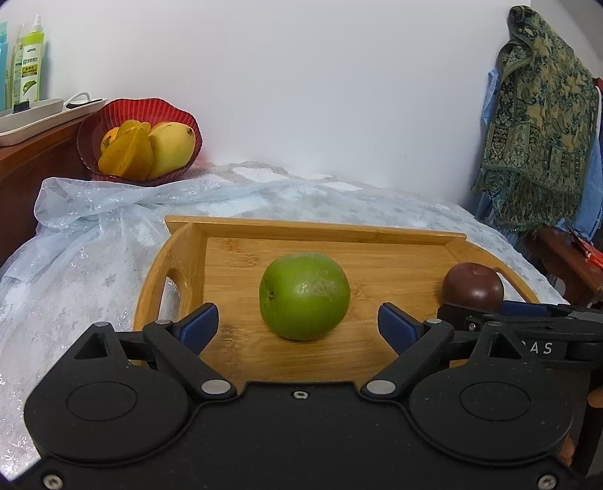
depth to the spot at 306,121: 56.9 cm
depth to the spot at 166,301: 18.9 cm
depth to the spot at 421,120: 59.8 cm
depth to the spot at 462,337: 8.8 cm
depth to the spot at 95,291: 18.8 cm
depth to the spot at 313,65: 50.4 cm
